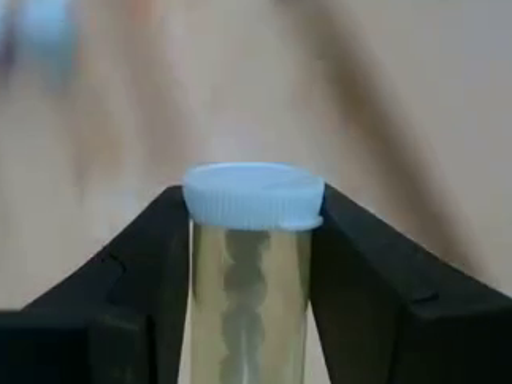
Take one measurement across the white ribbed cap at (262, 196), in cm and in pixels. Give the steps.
Physical size ≈ 2.5 cm
Opposite edges: (184, 194), (322, 198)
Size in pixels = √((322 − 184)² + (198 − 194)²) = 138 px
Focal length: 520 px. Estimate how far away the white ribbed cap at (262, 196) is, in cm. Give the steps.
Depth = focal length × physical size ÷ size in pixels = 520 × 2.5 ÷ 138 = 9.4 cm
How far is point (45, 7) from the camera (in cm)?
29.7
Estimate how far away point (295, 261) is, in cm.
8.9
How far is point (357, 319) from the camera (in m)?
0.074
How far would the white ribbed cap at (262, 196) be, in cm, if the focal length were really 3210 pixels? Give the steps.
Depth = focal length × physical size ÷ size in pixels = 3210 × 2.5 ÷ 138 = 58.2 cm
